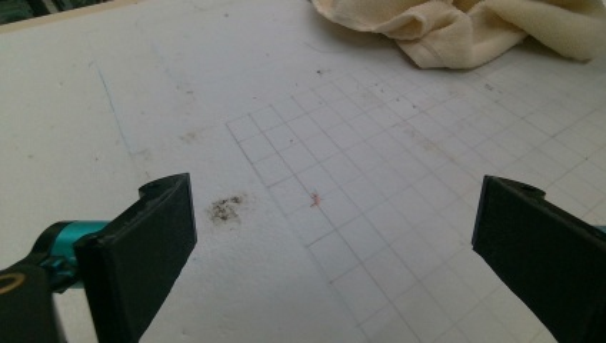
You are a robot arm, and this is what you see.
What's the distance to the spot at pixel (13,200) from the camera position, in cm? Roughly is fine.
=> 19 centimetres
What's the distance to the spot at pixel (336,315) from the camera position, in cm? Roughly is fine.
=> 15 centimetres
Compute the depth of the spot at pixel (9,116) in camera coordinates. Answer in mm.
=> 247 millimetres
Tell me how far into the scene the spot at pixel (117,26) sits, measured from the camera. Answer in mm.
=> 339 millimetres
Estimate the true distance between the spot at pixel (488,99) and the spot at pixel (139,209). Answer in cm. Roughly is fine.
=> 27 centimetres
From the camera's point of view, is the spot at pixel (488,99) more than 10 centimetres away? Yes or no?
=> yes
